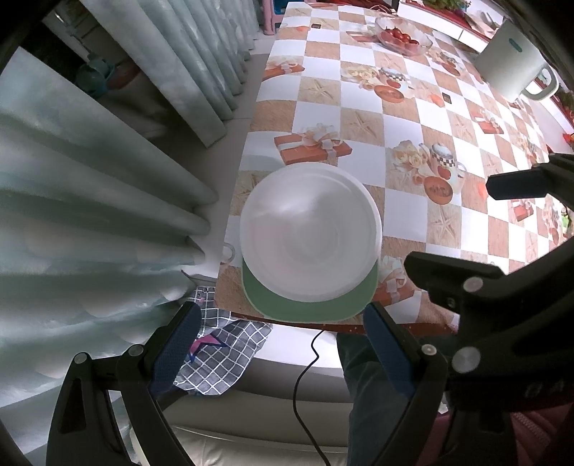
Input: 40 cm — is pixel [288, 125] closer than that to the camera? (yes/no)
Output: yes
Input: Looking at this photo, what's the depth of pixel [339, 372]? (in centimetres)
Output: 68.1
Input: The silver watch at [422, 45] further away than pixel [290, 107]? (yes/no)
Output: no silver watch visible
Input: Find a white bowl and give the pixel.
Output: [310, 233]
